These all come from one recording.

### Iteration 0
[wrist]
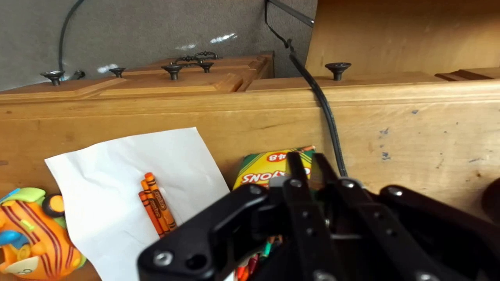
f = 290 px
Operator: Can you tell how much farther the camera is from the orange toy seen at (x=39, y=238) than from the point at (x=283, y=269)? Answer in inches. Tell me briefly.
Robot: 9.4 inches.
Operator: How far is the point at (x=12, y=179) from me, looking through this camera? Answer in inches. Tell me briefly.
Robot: Estimated at 14.1 inches.
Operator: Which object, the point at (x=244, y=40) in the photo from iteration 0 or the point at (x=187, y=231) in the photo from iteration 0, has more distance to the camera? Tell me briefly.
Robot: The point at (x=244, y=40) in the photo from iteration 0 is more distant.
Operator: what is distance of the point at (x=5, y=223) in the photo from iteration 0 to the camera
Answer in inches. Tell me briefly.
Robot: Somewhere near 12.4 inches.

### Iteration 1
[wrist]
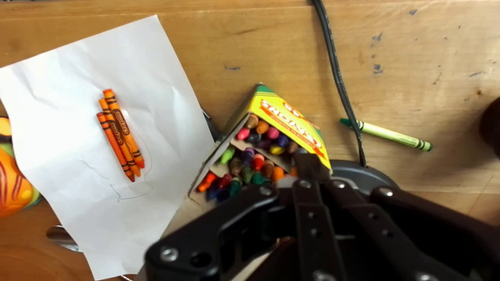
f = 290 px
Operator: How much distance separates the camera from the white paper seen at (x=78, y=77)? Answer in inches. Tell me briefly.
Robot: Close to 11.0 inches.
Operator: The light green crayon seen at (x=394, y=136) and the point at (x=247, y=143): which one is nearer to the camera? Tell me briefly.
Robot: The nearer one is the point at (x=247, y=143).
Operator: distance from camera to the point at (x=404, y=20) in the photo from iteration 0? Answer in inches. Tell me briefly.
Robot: Roughly 21.5 inches.
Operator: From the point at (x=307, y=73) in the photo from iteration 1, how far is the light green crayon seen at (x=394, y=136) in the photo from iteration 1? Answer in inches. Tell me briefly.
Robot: Somewhere around 4.0 inches.
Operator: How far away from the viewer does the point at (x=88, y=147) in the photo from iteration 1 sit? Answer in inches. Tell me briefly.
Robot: Its depth is about 12.0 inches.
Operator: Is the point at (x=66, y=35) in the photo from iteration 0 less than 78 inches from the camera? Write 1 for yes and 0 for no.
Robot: 1
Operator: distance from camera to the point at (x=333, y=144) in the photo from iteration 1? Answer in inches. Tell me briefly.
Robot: 11.2 inches, roughly.
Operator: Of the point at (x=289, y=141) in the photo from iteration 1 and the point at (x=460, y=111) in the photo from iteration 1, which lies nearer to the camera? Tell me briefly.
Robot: The point at (x=289, y=141) in the photo from iteration 1 is nearer the lens.
